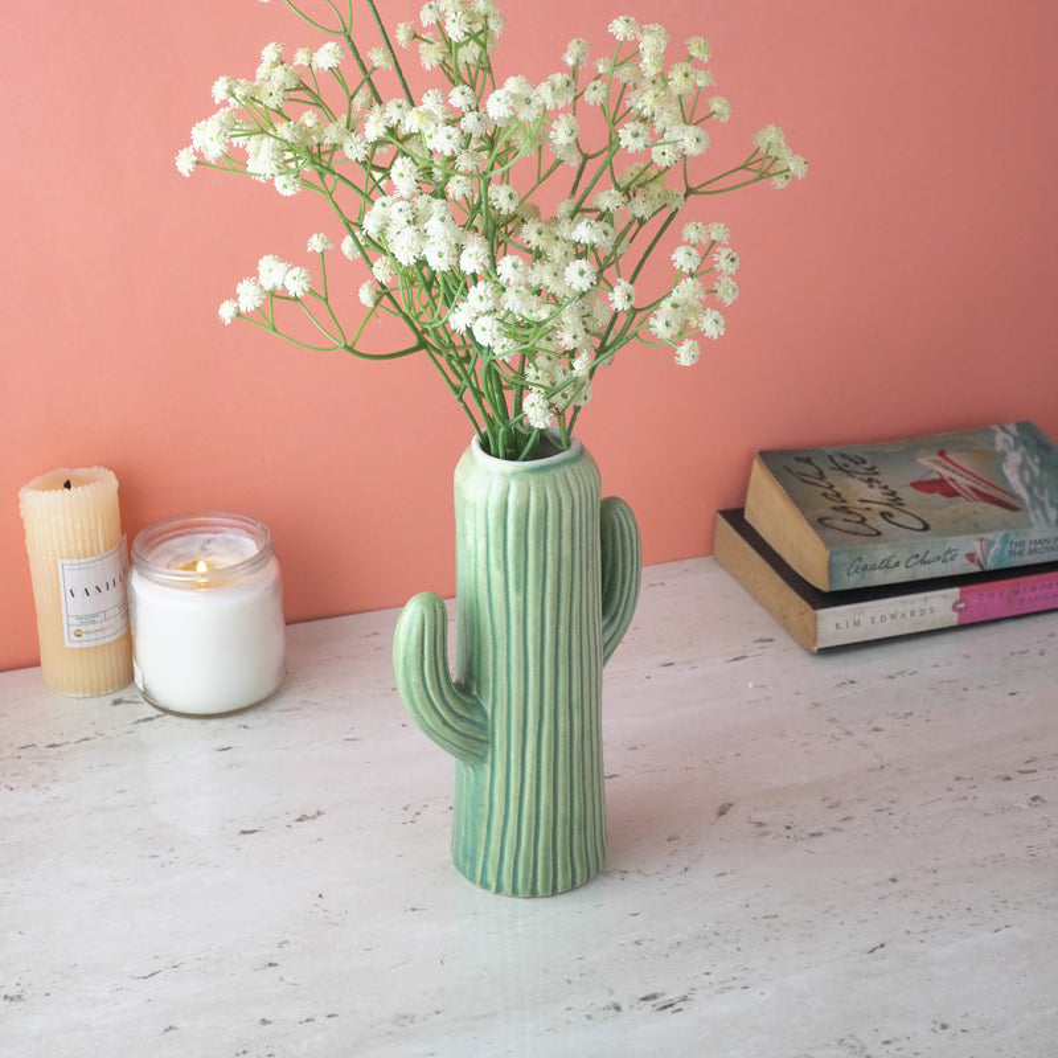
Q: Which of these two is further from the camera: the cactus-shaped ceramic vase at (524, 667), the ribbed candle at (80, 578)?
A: the ribbed candle
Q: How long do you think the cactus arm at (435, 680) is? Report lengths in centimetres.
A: 8.0 cm
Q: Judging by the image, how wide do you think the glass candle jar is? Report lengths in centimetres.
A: 8.5 cm
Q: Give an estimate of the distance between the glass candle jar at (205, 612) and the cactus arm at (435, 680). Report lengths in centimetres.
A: 21.4 cm
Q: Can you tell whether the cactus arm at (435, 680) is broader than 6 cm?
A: no
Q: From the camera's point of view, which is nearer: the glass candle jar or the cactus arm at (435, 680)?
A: the cactus arm
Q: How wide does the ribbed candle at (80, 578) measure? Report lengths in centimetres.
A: 5.1 cm
